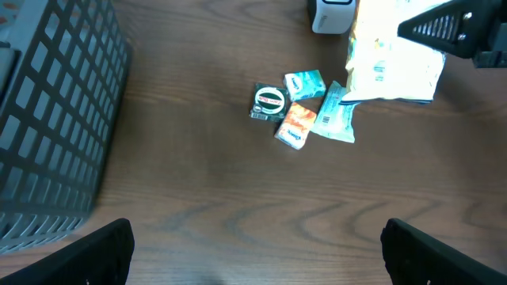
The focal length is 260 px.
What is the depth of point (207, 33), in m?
0.54
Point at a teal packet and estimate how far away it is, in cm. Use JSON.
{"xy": [303, 82], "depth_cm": 49.6}
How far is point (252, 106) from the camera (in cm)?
47.5
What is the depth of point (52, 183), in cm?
26.2
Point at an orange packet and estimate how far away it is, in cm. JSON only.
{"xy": [296, 126], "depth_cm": 46.3}
